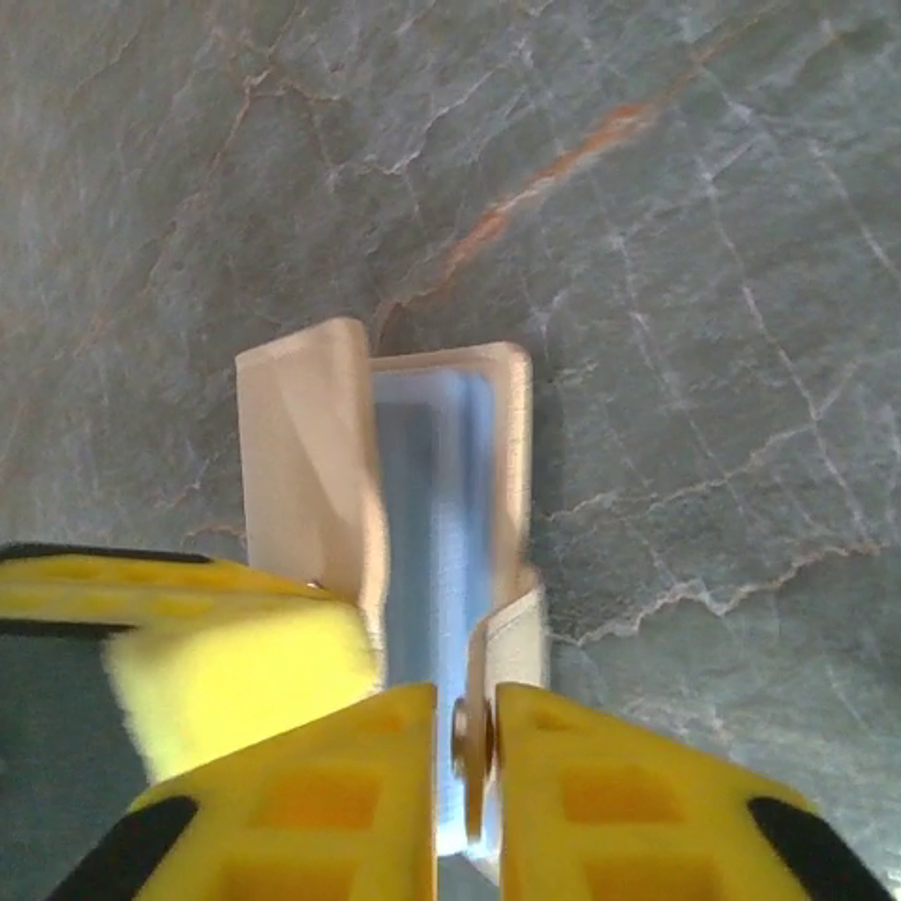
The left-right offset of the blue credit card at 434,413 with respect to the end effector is 0.7 centimeters left.
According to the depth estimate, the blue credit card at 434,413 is 14.5 centimeters from the camera.
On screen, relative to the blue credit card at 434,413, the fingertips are lower.
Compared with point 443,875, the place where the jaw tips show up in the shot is higher.
